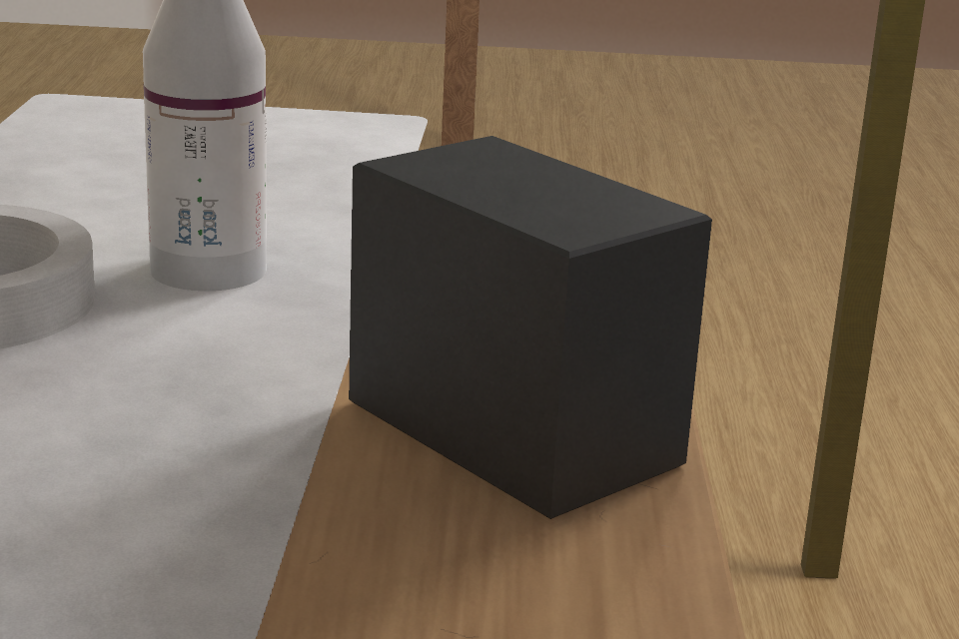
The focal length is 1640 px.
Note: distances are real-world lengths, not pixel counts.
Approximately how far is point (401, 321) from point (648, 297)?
8.9cm

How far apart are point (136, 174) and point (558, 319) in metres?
0.385

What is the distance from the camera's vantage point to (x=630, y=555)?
0.499 m

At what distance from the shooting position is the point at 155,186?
66.9 cm

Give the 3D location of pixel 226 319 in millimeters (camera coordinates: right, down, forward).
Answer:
(-101, 0, 652)

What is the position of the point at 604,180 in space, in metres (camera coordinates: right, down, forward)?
(0.042, -0.046, 0.548)

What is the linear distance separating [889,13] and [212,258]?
149.4 cm

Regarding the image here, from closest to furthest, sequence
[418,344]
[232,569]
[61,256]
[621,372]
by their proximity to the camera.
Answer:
1. [232,569]
2. [621,372]
3. [418,344]
4. [61,256]

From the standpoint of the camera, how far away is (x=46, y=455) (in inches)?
21.24

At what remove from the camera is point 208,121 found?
2.133 feet

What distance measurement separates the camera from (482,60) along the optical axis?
499.6cm

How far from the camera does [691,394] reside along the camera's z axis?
54.3 cm

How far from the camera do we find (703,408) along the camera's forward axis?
2796 mm

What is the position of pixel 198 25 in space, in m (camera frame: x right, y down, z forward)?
(-0.110, -0.115, 0.641)

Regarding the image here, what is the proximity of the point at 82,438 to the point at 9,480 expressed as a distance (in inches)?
1.38

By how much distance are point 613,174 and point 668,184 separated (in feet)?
0.463

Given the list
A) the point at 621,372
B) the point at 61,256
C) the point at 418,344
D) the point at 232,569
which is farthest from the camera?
the point at 61,256

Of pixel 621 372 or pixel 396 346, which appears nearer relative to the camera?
pixel 621 372

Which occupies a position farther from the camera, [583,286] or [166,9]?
[166,9]

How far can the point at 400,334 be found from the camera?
21.83 inches

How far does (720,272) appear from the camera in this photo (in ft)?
11.181

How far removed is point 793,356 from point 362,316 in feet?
8.290
